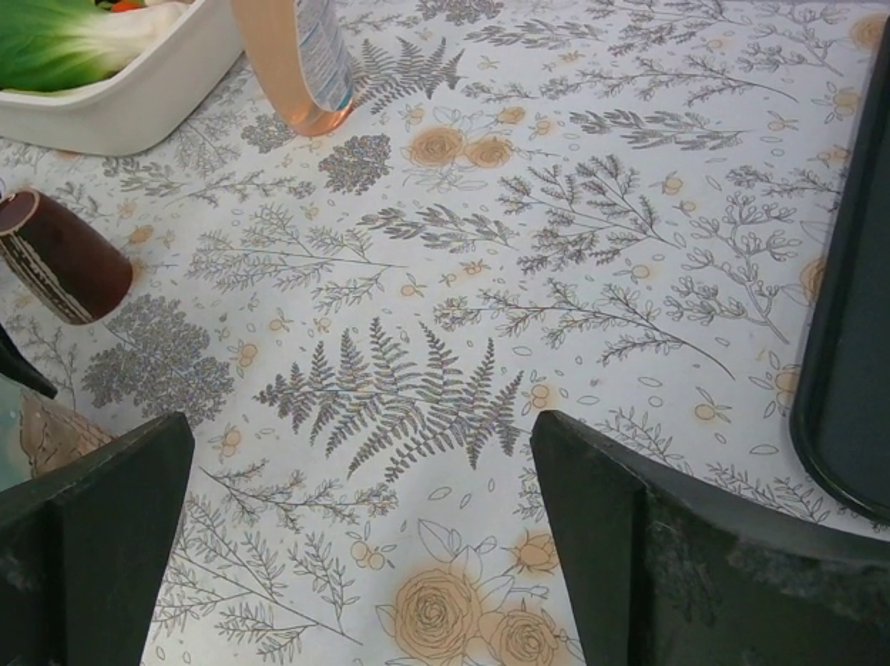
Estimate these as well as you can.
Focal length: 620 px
[request] Measuring sideways from the brown mug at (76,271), which edge of the frame, right or left, could a ruler reach in the shortest distance?
[reply] left
[request] If the gripper must move away from the brown mug, should it shift left or right in this view?
[reply] right
[request] Imagine arms parked at each side of the frame. Which arm, right or left, would need to stretch more to reach the black tray at (876,413)?
[reply] left
